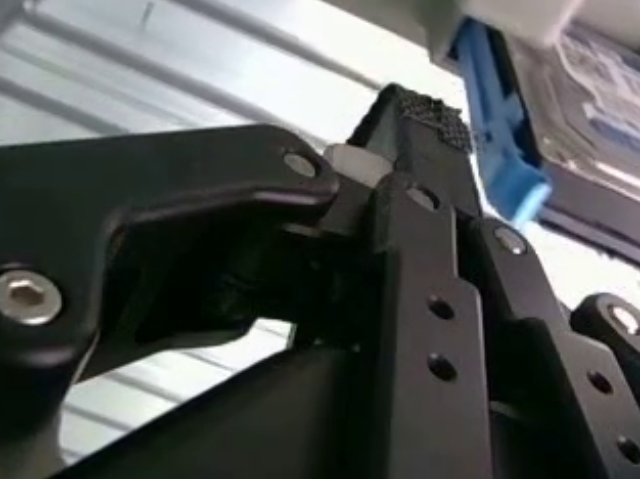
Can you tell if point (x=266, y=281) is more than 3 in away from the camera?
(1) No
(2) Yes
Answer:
2
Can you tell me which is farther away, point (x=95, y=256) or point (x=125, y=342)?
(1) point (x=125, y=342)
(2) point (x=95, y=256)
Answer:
1
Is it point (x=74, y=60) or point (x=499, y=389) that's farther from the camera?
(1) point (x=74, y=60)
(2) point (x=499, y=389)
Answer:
1
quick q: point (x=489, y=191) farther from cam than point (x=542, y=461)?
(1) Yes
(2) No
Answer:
1
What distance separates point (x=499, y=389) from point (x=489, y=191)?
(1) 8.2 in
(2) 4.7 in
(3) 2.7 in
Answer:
2
